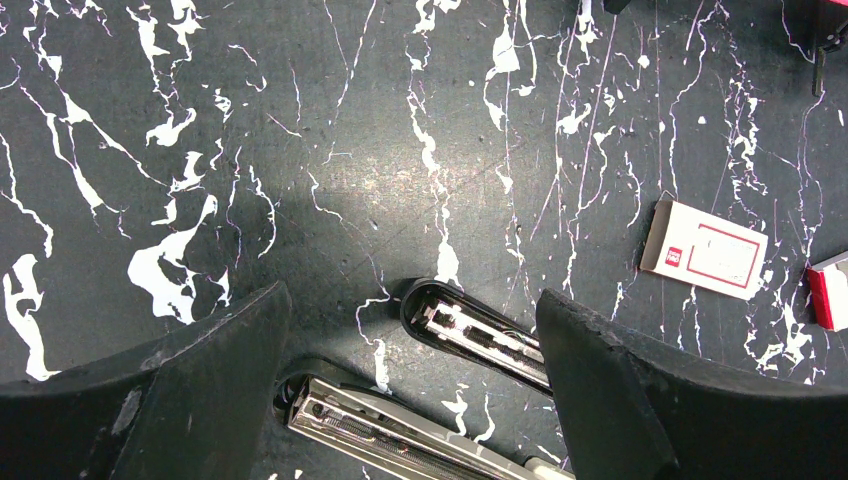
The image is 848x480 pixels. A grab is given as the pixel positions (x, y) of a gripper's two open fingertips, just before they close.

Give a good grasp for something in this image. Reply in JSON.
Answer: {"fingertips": [[450, 373], [492, 281]]}

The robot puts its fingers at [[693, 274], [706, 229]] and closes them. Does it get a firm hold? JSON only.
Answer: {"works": false, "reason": "too_narrow"}

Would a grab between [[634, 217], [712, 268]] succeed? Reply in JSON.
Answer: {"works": false, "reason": "finger_hits_object"}

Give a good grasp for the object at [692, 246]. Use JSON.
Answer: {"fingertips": [[684, 303], [713, 199]]}

